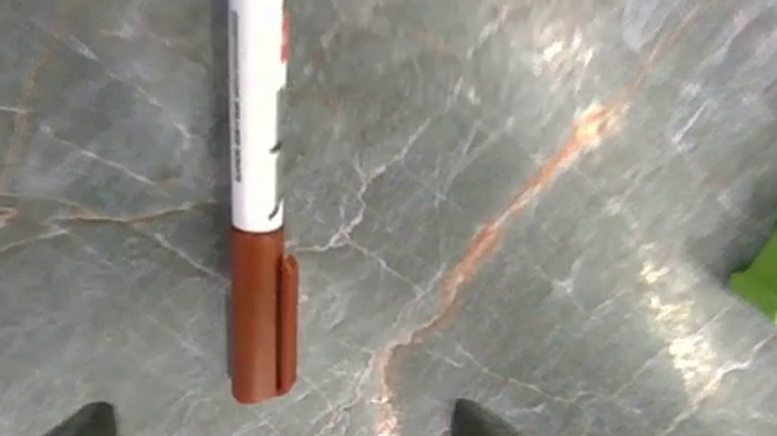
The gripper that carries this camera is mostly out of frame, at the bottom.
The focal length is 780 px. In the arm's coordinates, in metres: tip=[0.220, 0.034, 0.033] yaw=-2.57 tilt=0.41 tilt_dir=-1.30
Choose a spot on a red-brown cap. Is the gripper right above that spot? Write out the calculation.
Red-brown cap: at (266, 284)
Going straight down, the gripper lands at: (268, 358)
Offset right in the image ≈ 0.000 m
Offset up in the image ≈ 0.018 m
Image right, in the arm's axes = (cos(yaw), sin(yaw)) = (cos(-2.57), sin(-2.57)) = (-0.841, -0.541)
Image up, in the arm's axes = (-sin(yaw), cos(yaw)) = (0.541, -0.841)
Move = offset right · image right + offset up · image up = 0.000 · (-0.841, -0.541) + 0.018 · (0.541, -0.841) = (0.010, -0.015) m
Goal = tip + move = (0.220, 0.034) + (0.010, -0.015) = (0.230, 0.019) m
Distance to move = √(0.010² + (-0.015)²) = 0.018 m
Lined up (within 0.02 m)? 0.018 < 0.02, so yes
